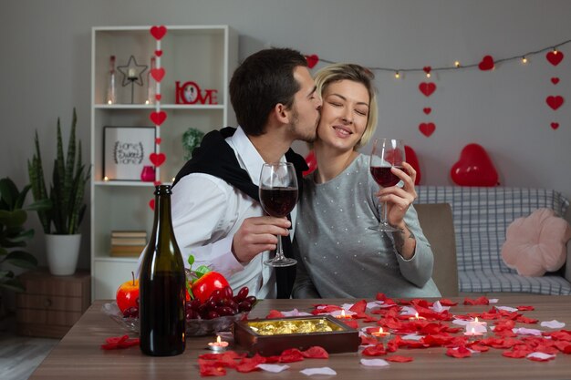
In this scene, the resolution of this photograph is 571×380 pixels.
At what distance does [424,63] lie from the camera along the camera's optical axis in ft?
16.2

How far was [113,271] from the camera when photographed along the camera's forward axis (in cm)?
476

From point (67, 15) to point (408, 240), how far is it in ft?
12.4

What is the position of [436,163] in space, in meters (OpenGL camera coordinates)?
(1.01, 0.18, -4.94)

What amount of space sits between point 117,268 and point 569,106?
123 inches

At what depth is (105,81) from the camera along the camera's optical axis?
4945 mm

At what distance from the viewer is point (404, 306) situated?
179 cm

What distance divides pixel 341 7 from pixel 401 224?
10.5ft

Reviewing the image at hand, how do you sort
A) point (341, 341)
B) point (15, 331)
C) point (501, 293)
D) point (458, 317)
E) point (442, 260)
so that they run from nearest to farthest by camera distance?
point (341, 341) → point (458, 317) → point (442, 260) → point (501, 293) → point (15, 331)

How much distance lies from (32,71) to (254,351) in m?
4.35

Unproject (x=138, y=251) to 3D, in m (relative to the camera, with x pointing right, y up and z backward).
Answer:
(-0.97, -0.41, -4.86)

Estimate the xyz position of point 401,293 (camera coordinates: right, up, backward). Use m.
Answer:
(0.36, -0.32, -2.29)

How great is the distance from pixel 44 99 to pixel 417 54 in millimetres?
2582

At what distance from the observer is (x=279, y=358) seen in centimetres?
129

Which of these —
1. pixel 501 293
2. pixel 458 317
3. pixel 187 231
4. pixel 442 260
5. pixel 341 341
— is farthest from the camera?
pixel 501 293

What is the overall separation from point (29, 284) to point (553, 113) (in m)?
3.54

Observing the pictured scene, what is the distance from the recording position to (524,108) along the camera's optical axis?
4.91 meters

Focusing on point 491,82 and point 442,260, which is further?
point 491,82

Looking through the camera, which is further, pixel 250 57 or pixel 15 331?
pixel 15 331

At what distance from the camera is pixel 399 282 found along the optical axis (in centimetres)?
229

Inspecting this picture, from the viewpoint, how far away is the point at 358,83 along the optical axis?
2.44 metres

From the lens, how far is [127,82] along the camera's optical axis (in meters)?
5.06

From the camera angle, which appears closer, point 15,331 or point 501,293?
point 501,293
